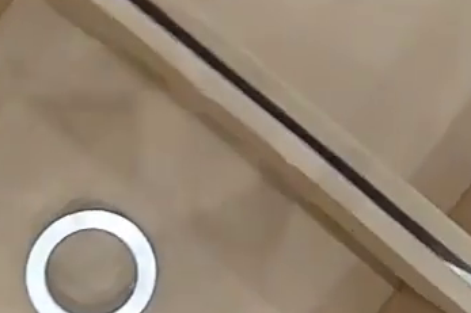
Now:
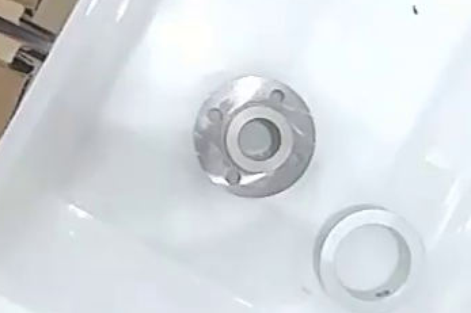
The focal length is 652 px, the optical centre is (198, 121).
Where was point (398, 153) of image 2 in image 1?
out of view
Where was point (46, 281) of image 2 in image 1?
out of view
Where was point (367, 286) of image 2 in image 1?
out of view
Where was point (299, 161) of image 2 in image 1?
out of view
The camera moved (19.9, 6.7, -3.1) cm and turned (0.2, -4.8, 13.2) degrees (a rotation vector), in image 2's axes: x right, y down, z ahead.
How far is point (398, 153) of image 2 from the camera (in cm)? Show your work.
Match in image 1: out of view, so can't triangulate
Depth: about 31.1 cm
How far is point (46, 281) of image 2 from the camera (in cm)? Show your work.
Match in image 1: out of view, so can't triangulate
Depth: about 24.0 cm
